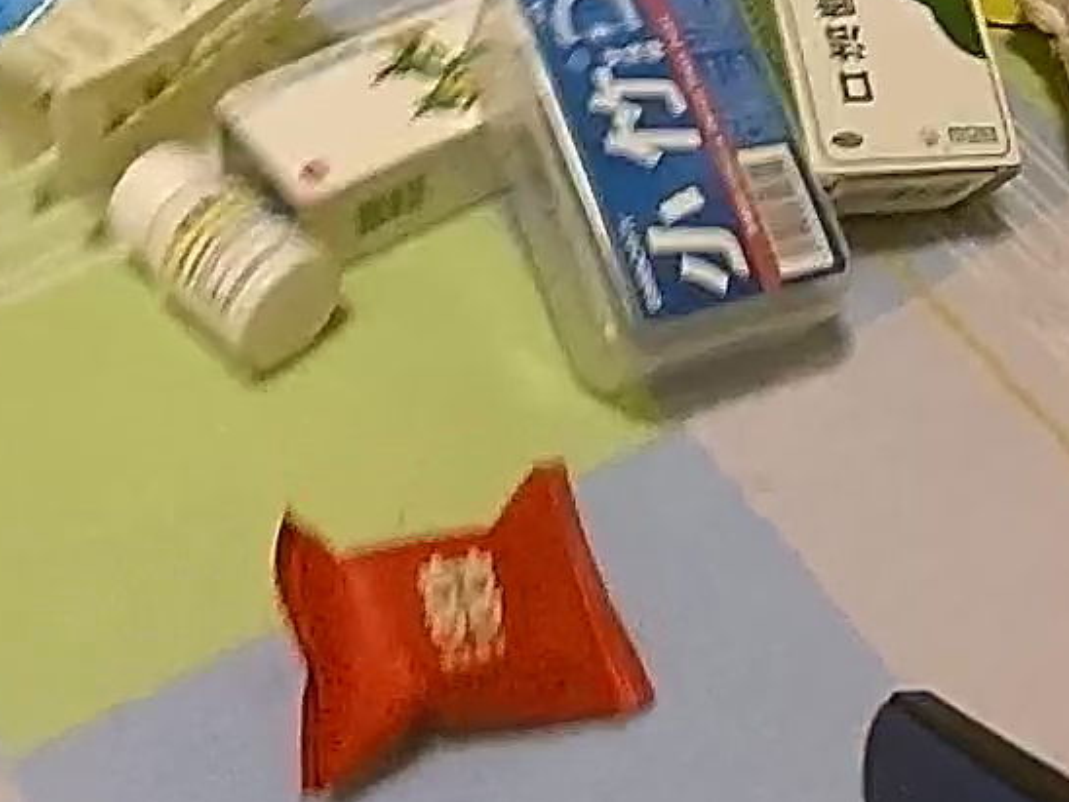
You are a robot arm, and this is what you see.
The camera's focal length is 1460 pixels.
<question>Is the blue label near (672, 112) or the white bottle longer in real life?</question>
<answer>The blue label.</answer>
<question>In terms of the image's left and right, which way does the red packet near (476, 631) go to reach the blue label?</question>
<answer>Right.</answer>
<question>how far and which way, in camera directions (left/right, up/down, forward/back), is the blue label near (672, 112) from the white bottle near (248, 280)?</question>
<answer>Right 0.085 m; up 0.034 m; back 0.001 m.</answer>
